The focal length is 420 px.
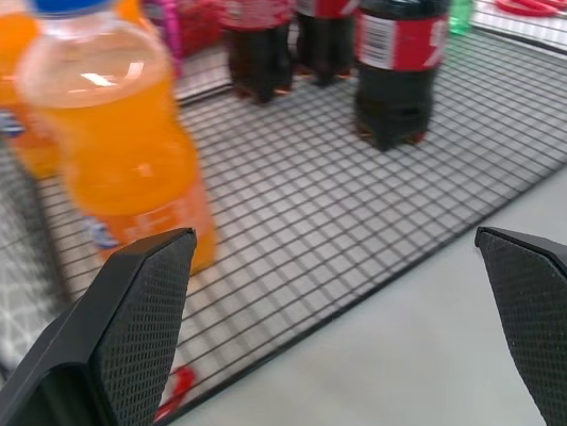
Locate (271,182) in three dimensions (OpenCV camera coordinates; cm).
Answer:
(-0.8, -2.2, 30.1)

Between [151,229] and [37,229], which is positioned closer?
[151,229]

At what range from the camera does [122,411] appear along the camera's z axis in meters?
0.066

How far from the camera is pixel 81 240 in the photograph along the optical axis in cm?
26.9

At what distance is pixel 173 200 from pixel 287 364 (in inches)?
3.68

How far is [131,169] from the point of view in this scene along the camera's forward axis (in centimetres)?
18.0

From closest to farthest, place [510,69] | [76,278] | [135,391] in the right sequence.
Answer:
[135,391], [76,278], [510,69]

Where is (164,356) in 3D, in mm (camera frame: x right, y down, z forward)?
(-23, 28, 83)

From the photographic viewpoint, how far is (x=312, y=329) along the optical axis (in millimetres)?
211

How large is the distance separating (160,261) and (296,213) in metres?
0.195

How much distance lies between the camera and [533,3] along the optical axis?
50.4 centimetres

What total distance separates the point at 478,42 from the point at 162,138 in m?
0.410

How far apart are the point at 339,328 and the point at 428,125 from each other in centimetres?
18.2

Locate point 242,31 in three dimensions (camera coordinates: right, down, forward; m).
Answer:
(-0.033, -0.144, 0.328)

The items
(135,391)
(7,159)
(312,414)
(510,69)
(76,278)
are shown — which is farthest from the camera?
(510,69)

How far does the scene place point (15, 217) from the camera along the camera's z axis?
0.287m

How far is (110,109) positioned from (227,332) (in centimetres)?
12.0

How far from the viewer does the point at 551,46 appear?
16.72 inches

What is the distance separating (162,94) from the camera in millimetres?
176

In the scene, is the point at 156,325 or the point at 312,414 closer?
the point at 156,325

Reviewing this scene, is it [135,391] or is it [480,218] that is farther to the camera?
[480,218]

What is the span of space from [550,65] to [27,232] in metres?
0.475

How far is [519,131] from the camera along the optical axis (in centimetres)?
32.2
